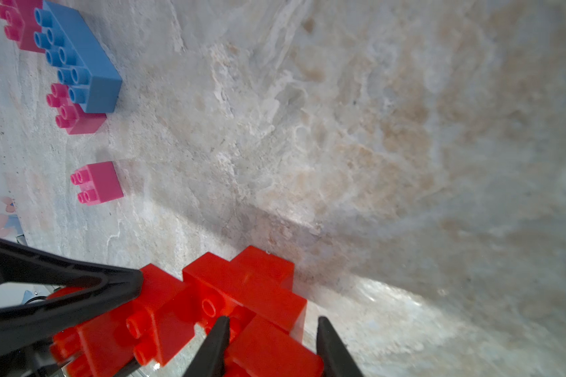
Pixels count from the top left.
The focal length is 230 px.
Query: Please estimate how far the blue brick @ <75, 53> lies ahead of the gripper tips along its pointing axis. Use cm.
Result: approx. 10.9 centimetres
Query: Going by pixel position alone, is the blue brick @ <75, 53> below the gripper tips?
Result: nope
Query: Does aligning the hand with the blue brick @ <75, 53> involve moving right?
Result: nope
